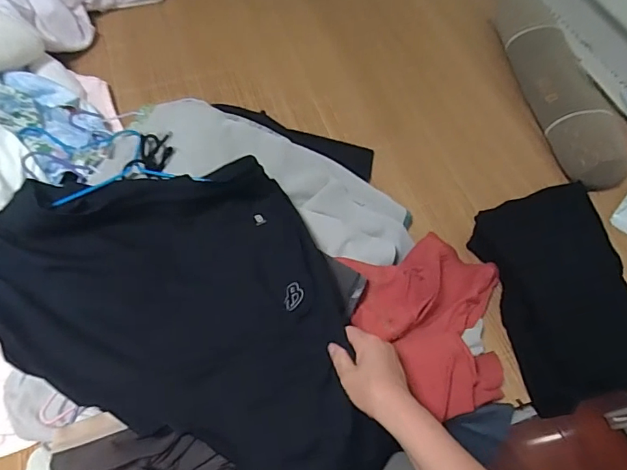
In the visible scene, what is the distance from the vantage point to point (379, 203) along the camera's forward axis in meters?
0.833

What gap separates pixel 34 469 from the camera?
0.569 m

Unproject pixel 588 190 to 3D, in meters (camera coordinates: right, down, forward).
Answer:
(0.517, -0.084, 0.882)

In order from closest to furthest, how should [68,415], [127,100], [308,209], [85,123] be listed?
[68,415]
[308,209]
[85,123]
[127,100]

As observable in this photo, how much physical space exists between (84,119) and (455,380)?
2.512 ft

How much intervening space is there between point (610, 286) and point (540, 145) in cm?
29.8

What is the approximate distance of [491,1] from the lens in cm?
113.5

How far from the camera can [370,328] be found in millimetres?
629

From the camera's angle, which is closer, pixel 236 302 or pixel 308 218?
pixel 236 302

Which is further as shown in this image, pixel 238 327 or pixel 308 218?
pixel 308 218

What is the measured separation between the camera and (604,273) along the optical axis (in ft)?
2.700

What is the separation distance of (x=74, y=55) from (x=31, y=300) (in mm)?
650

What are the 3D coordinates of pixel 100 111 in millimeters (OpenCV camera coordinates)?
(-422, -246, 931)

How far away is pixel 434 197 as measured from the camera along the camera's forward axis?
0.851 m

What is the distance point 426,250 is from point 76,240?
20.52 inches

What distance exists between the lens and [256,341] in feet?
1.939

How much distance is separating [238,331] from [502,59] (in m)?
0.842

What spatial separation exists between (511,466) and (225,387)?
0.803m

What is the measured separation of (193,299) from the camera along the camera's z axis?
61.4 cm

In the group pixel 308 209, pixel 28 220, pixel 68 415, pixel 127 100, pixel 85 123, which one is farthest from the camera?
pixel 127 100

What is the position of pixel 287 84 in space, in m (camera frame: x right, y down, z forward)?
(-0.051, -0.298, 0.927)

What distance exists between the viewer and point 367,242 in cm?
75.6

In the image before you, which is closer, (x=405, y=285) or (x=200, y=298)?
(x=200, y=298)
